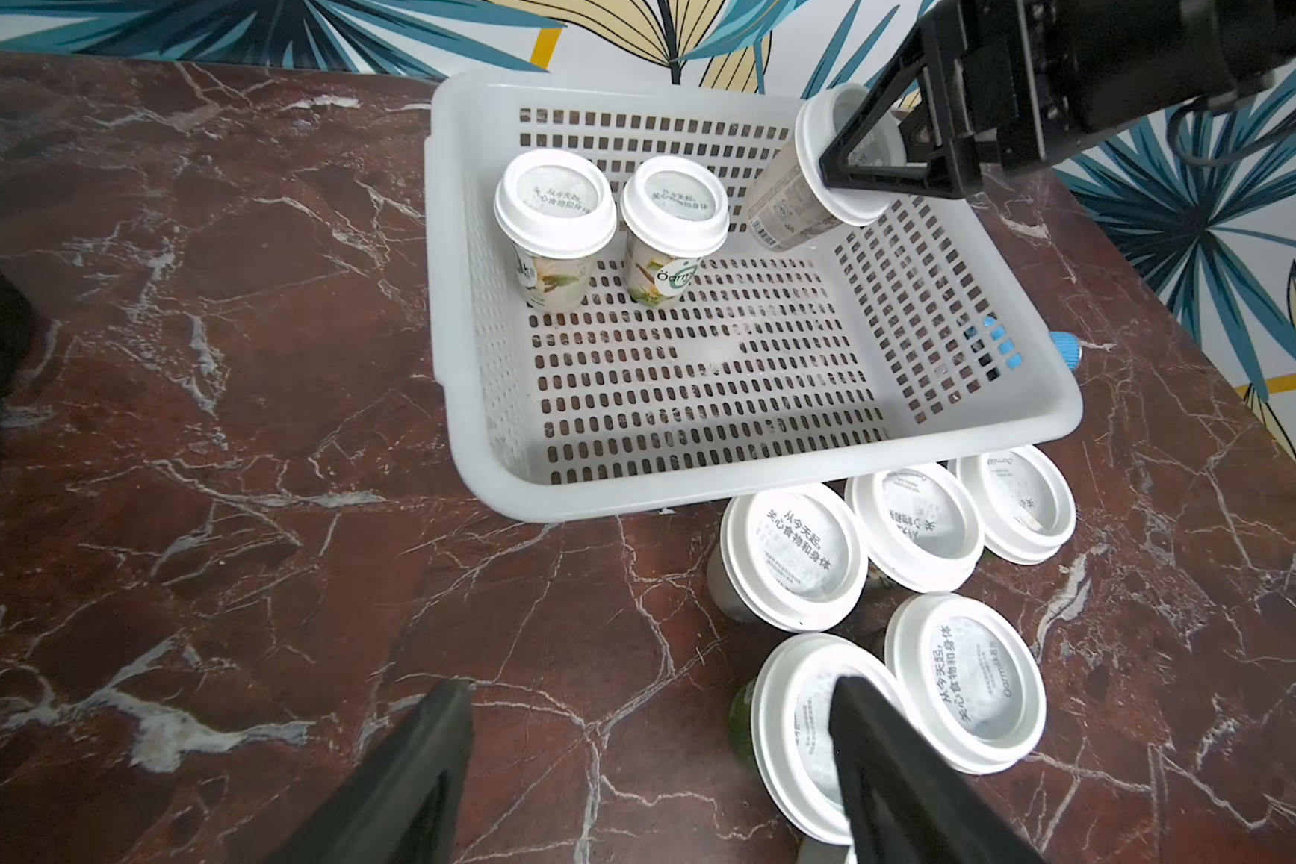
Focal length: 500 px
If someone assumed the lid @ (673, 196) was exactly as large as the white basket @ (857, 355), would they overestimate or underestimate the size of the lid?

overestimate

Taking max over x of the image's centre point and the white basket @ (857, 355), which would be picked, the centre or the object?

the object

